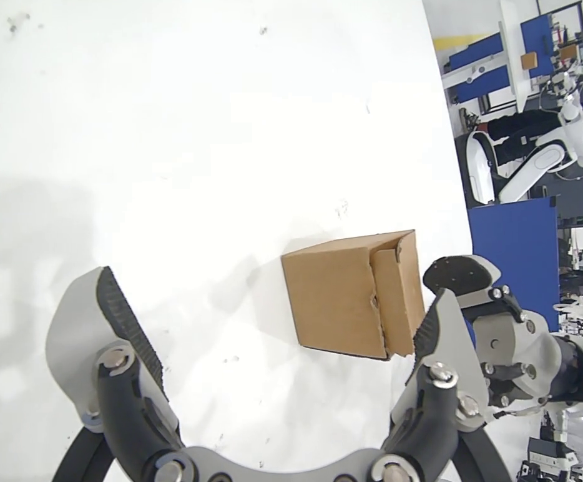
What distance is there between the carton @ x=351, y=299 and pixel x=296, y=367? Answer: 8.9 cm or so.
How far does the camera sit from pixel x=296, y=367? Answer: Depth: 25.1 cm.
Camera-to-carton @ x=351, y=299 range? Answer: 21.1 cm, roughly.
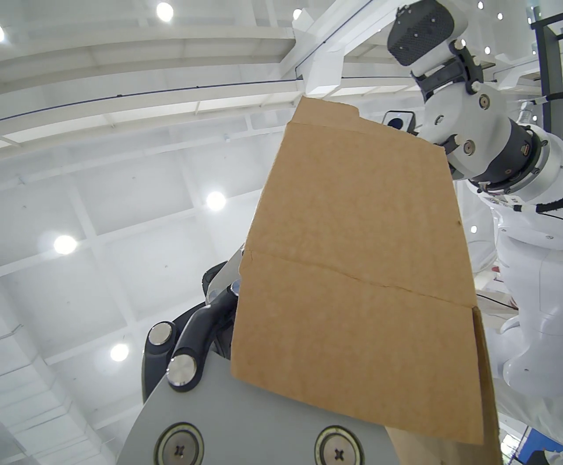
What distance is there between pixel x=116, y=166 and pixel x=152, y=55? Answer: 265.5 cm or so.
How far does the camera sit from pixel x=70, y=429? Answer: Depth: 454.7 cm.
Camera-to-pixel x=116, y=166 range? Answer: 514.1 cm, roughly.
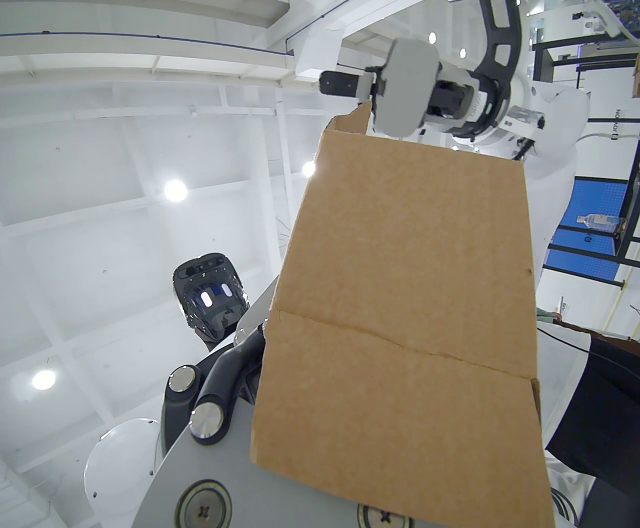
What distance is there between pixel x=158, y=276 and pixel x=245, y=213? Answer: 243.1 cm or so.
How far does the camera sit from pixel x=158, y=276? Answer: Depth: 542.9 cm.
Camera-to-pixel x=129, y=220 range? Answer: 490.0 cm, roughly.
